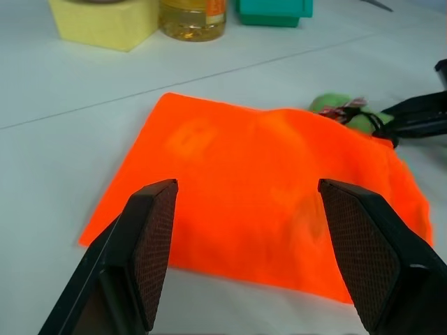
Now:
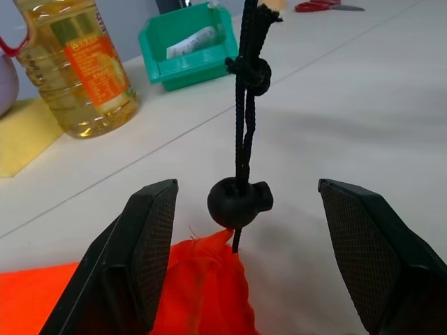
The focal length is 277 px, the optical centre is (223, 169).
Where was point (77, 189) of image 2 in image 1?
[203, 74]
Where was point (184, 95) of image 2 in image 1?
[261, 32]
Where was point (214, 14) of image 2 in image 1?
out of view
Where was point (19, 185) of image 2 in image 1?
[142, 60]
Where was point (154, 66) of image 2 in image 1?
out of view
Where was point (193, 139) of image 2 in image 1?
[284, 65]
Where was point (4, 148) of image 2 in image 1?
[129, 25]
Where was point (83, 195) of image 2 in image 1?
[211, 78]
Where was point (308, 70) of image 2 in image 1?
[357, 43]
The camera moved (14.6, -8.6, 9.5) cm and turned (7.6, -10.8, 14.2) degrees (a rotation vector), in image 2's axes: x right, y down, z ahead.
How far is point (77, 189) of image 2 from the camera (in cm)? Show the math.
Same point in image 1: (203, 74)
Lens distortion: small
Without the rotation = (203, 74) rotated by (-7.6, 10.8, -14.2) degrees = (237, 115)
Parallax in x = 237 - 77 = 160 px
Pixels from centre = 237 - 223 = 14 px
Depth = (focal length * move right - pixels from centre * move ahead) / parallax = (277 * 14.6 - 14 * 9.5) / 160 = (4044.2 - 133) / 160 = 3911.2 / 160 = 24.4 cm
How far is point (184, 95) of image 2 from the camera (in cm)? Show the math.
Same point in image 1: (261, 32)
Lens distortion: small
Without the rotation = (261, 32) rotated by (-7.6, 10.8, -14.2) degrees = (282, 60)
Parallax in x = 282 - 184 = 98 px
Pixels from centre = 282 - 223 = 59 px
Depth = (focal length * move right - pixels from centre * move ahead) / parallax = (277 * 14.6 - 59 * 9.5) / 98 = (4044.2 - 560.5) / 98 = 3483.7 / 98 = 35.5 cm
